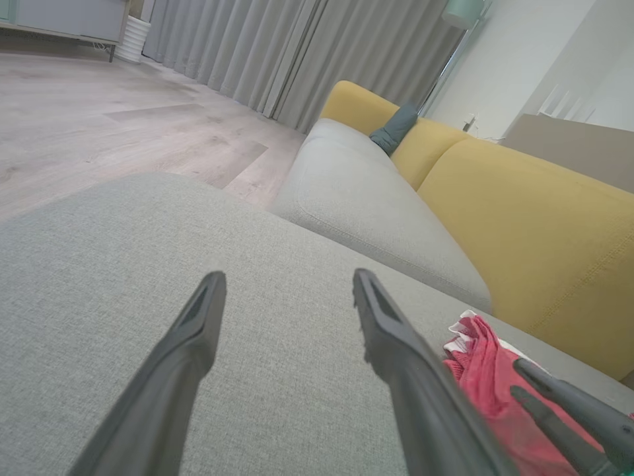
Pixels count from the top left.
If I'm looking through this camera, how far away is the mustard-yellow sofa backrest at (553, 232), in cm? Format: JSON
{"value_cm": 79.0}
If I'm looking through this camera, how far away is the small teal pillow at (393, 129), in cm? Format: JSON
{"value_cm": 244.9}
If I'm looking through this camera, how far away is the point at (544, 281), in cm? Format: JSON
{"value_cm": 74.6}
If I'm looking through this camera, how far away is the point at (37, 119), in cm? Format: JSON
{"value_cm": 117.2}
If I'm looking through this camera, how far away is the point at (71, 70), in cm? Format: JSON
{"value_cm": 187.4}
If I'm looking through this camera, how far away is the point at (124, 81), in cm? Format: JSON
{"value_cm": 220.1}
